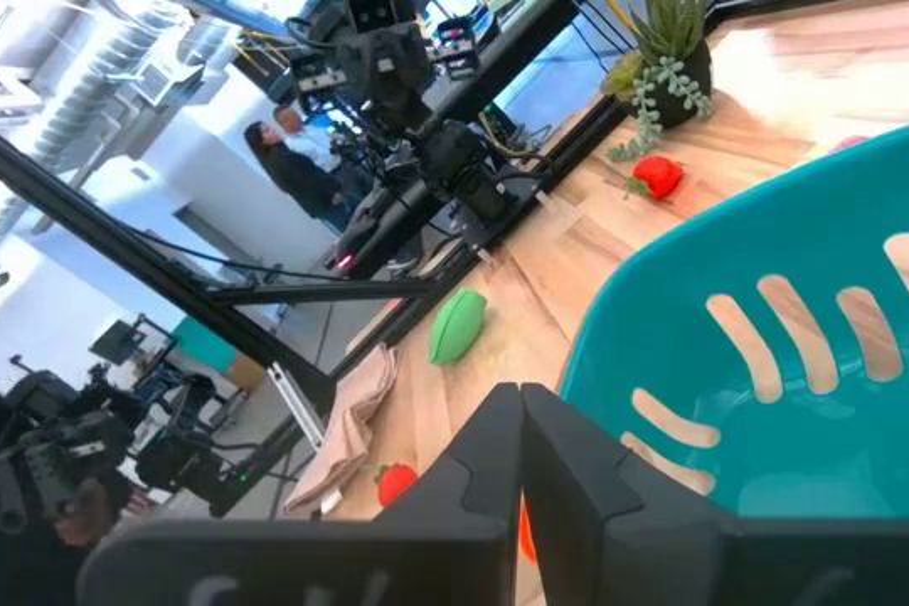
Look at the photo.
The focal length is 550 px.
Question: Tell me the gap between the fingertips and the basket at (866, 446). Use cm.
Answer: about 19.0 cm

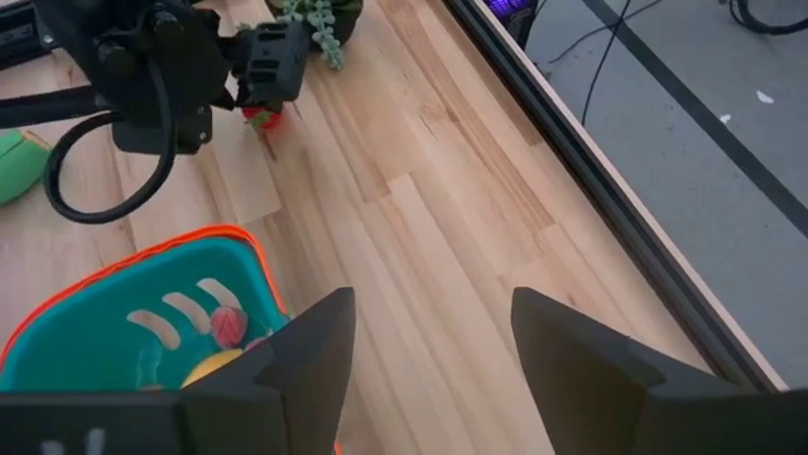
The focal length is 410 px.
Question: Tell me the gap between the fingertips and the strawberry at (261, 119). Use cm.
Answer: about 34.8 cm

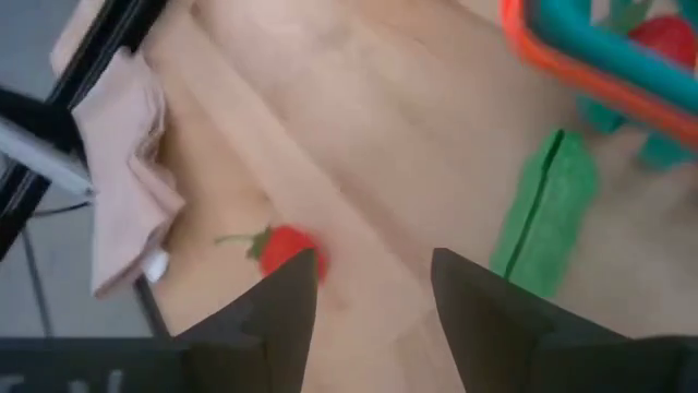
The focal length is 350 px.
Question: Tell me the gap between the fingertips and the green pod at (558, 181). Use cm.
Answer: about 10.6 cm

